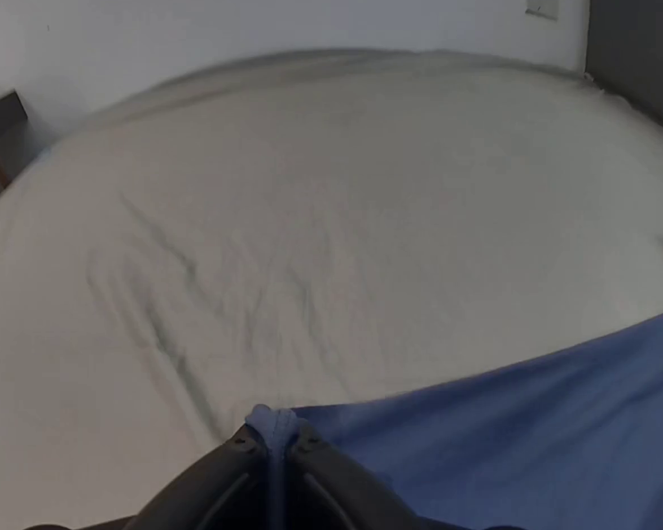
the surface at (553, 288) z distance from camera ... 8.8 in
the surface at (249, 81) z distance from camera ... 27.4 in
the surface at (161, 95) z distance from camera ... 29.5 in
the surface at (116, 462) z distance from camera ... 5.6 in
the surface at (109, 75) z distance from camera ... 31.6 in
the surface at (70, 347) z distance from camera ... 7.8 in
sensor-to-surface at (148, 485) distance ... 5.3 in
